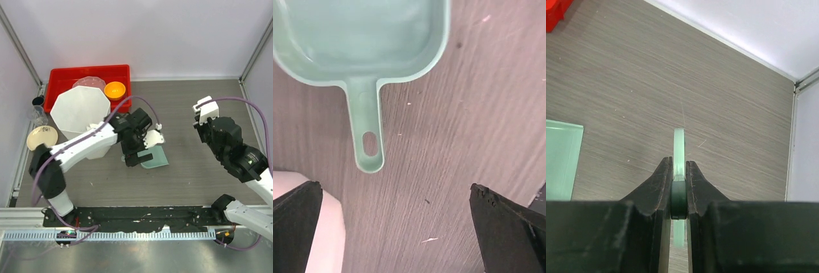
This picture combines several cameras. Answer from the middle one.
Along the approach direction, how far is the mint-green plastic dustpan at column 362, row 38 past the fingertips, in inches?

Still 5.1 in.

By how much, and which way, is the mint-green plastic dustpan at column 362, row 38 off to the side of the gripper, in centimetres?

Best guess: 2.8 cm left.

